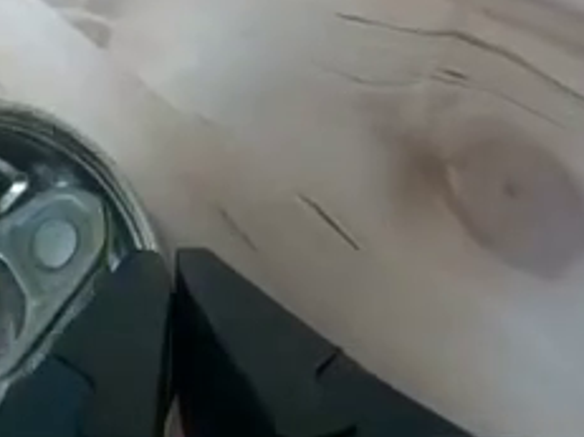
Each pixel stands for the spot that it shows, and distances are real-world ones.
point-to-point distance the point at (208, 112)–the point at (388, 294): 2.1 in.
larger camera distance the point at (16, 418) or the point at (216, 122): The point at (216, 122).
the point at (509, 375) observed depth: 5.0 in.
